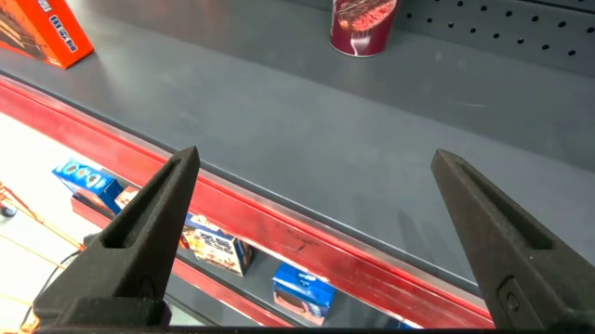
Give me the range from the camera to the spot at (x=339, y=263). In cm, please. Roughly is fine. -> Relative to the camera, the spot at (x=339, y=263) sits at a depth of 23 centimeters.
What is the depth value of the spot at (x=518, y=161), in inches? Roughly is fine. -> Along the camera's viewing axis, the spot at (x=518, y=161) is 11 inches out.
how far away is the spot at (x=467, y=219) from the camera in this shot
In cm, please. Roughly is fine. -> The distance between the lens and the spot at (x=467, y=219) is 10 centimeters.
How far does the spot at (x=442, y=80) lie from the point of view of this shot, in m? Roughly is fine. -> The spot at (x=442, y=80) appears at a camera distance of 0.35 meters.
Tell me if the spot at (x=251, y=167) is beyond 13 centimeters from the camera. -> yes
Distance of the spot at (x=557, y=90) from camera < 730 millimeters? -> yes
